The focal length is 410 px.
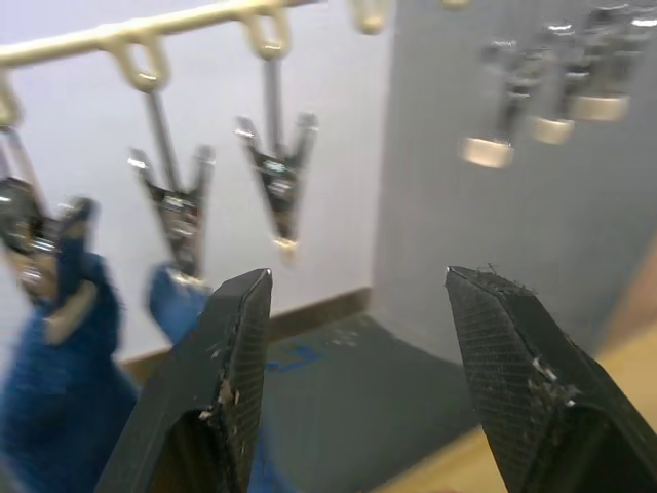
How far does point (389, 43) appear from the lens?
0.87 meters

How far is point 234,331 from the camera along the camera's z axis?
0.233 feet

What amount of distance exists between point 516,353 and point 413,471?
0.24 meters

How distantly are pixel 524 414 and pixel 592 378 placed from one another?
12mm

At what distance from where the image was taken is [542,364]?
0.06 m

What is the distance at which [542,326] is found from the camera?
0.07 m

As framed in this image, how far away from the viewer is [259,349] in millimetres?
82

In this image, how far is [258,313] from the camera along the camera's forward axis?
0.274ft

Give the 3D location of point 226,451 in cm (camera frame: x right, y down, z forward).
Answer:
(-1.5, 3.2, 6.1)

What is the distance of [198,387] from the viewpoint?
0.06 meters

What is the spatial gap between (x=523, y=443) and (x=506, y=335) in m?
0.02

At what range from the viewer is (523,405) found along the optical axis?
0.217 feet

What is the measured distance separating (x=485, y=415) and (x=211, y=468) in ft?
0.17

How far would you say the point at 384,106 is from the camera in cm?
93.0

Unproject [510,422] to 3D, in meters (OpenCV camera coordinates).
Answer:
(0.033, 0.032, 0.070)

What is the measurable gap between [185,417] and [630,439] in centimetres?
6.3

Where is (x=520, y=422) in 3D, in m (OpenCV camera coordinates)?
(0.033, 0.030, 0.067)
